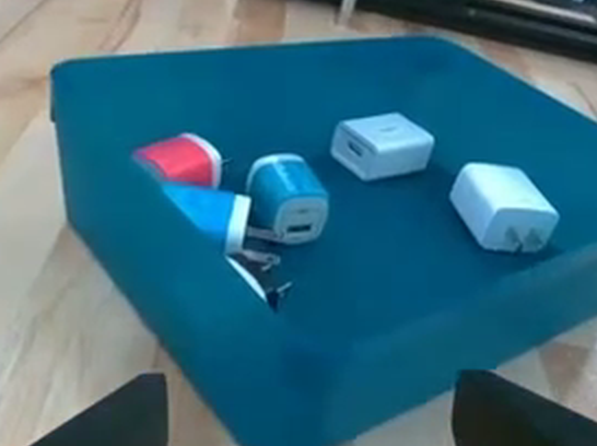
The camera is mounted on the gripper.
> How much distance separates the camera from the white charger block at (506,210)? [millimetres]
359
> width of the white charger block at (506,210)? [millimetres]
59
